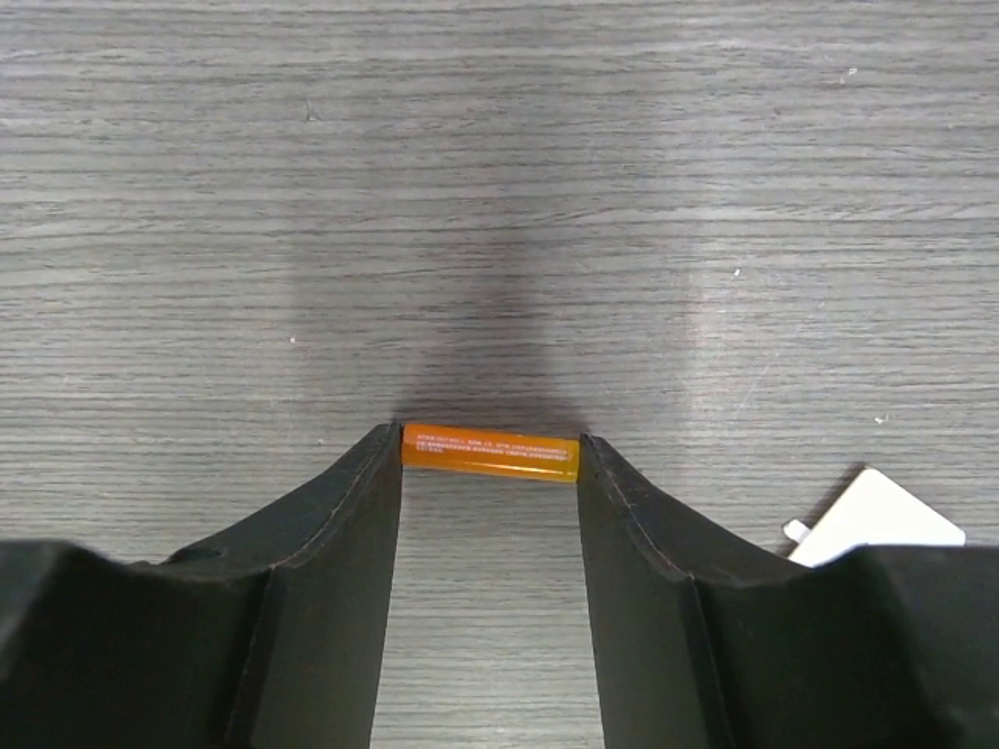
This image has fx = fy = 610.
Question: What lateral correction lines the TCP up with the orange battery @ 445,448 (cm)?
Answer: 1.0 cm to the left

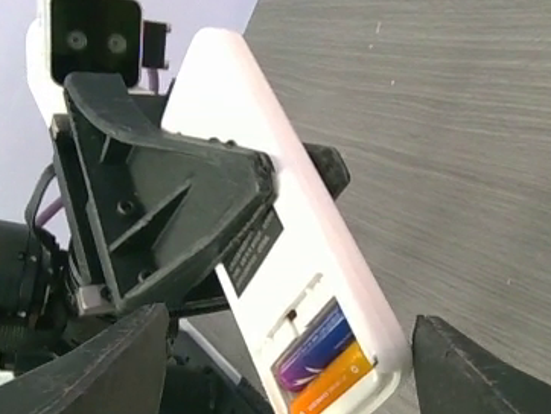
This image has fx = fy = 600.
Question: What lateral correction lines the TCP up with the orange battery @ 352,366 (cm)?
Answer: 1.7 cm to the right

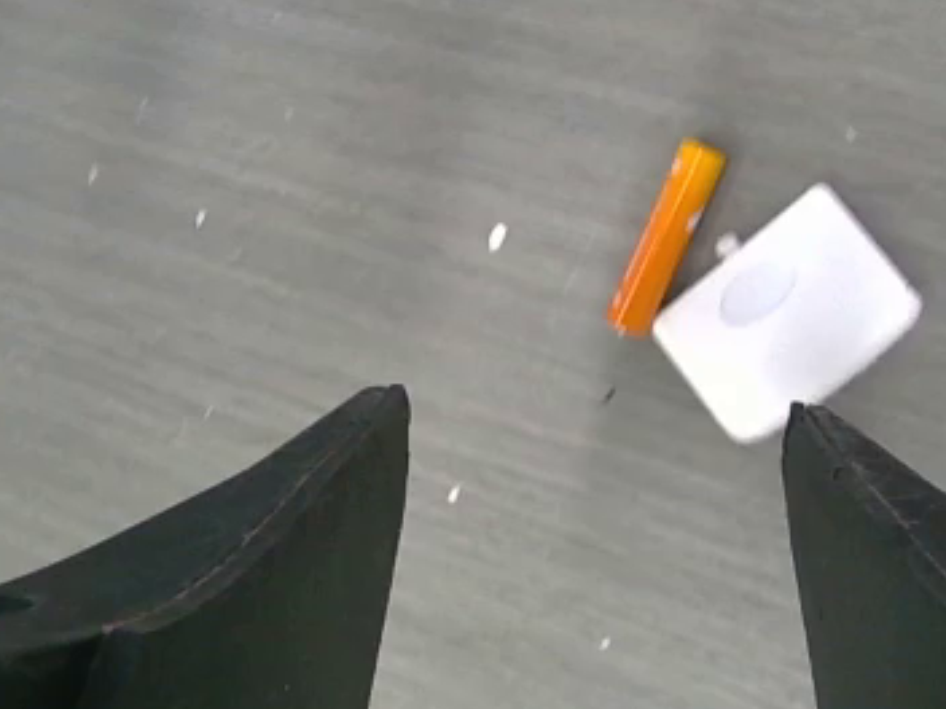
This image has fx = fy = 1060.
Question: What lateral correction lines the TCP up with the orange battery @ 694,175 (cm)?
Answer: 2.0 cm to the right

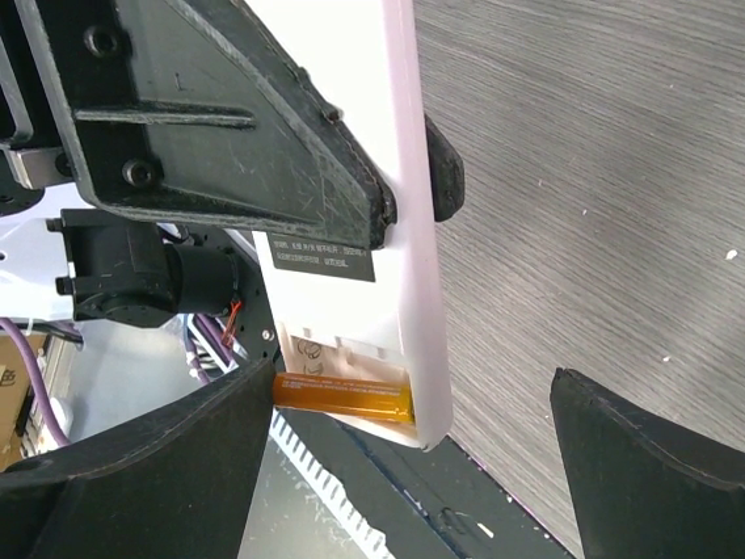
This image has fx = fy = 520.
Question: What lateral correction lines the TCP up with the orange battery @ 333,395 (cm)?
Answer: 2.0 cm to the left

